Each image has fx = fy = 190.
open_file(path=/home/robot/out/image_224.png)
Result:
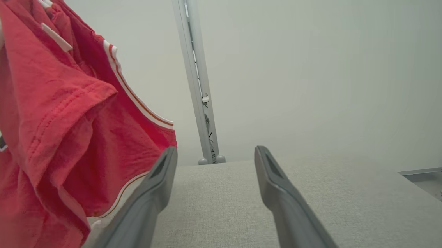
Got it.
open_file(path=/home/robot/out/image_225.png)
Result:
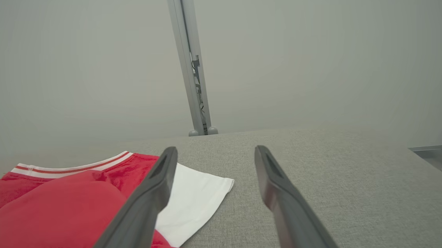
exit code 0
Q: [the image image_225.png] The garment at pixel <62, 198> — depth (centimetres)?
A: 18.8
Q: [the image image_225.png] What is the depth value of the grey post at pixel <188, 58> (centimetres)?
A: 61.8
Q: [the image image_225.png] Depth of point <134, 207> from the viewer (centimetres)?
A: 6.5
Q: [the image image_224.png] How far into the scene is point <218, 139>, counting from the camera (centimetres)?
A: 75.7
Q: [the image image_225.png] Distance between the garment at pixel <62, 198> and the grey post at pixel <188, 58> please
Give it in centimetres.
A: 52.1
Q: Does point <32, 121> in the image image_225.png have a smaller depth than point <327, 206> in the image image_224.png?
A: No
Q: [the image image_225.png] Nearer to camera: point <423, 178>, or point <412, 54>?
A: point <423, 178>
